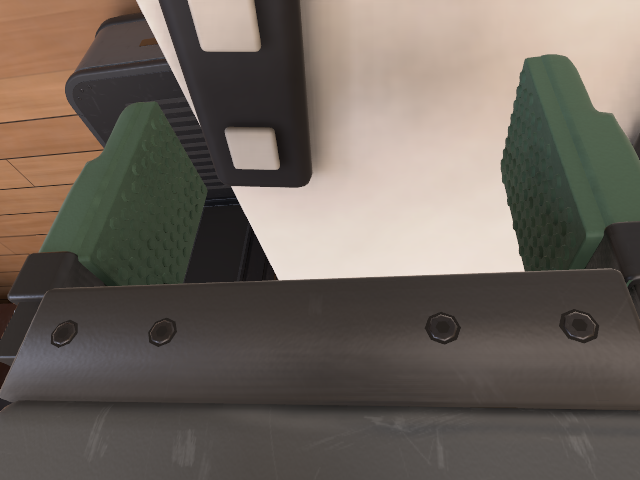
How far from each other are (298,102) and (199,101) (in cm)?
3.7

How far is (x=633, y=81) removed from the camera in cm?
16.2

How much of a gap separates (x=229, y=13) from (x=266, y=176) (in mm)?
76

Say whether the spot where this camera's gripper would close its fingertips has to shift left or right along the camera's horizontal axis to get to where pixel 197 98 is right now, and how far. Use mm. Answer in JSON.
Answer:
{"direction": "left", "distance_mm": 51}

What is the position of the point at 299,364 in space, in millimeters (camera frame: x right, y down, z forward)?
(-3, 18, 63)

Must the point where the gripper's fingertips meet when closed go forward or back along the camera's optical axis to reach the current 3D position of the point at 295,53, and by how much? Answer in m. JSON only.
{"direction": "forward", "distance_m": 0.021}

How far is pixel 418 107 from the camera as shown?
6.99 inches

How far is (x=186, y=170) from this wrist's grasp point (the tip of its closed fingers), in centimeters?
4.8

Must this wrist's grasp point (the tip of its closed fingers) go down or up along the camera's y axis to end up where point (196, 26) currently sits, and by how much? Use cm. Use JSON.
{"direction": "up", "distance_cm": 3.6}

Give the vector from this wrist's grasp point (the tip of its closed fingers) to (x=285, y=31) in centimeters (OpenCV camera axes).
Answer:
(-1.6, -3.6, 1.3)

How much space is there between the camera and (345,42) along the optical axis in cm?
15.6

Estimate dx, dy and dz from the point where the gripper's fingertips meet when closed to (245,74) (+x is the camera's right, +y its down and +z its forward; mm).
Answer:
(-31, -28, 26)

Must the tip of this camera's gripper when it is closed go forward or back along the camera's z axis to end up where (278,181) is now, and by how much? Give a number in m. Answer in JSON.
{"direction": "forward", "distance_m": 0.071}

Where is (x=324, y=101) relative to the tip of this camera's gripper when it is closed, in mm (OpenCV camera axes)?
(-3, -26, 50)

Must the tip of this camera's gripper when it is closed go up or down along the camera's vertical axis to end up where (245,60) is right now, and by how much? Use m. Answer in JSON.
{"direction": "up", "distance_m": 0.031}

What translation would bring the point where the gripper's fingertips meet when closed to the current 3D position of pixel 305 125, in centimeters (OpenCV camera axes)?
(-1.1, -1.5, 4.8)

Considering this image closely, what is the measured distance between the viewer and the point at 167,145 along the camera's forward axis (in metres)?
0.125

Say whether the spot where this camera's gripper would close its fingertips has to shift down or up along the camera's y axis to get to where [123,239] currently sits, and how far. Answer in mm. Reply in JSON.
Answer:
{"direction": "down", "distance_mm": 30}

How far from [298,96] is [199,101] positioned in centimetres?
3.8

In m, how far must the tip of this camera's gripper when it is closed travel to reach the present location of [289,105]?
0.044
